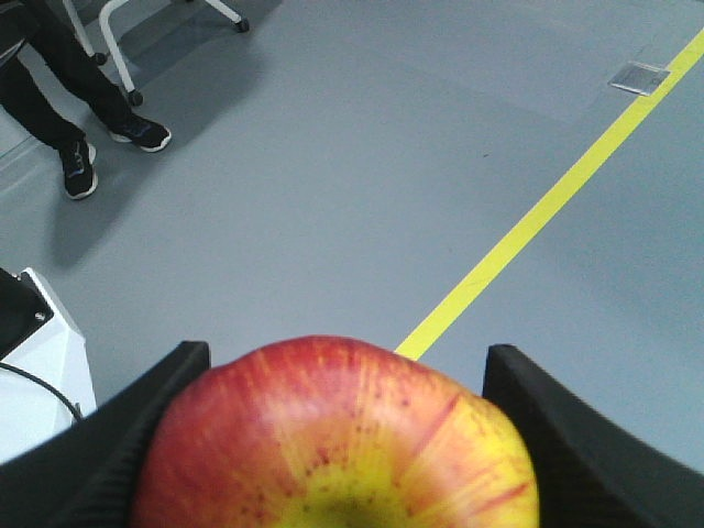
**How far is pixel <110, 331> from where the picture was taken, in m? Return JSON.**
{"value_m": 1.51}

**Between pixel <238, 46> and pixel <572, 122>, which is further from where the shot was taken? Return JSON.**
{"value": "pixel <238, 46>"}

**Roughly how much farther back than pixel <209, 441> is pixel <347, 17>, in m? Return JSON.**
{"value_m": 2.13}

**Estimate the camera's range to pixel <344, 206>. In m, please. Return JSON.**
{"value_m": 1.55}

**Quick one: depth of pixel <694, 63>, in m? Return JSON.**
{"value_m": 1.51}

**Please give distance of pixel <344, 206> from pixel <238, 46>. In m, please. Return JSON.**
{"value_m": 1.15}

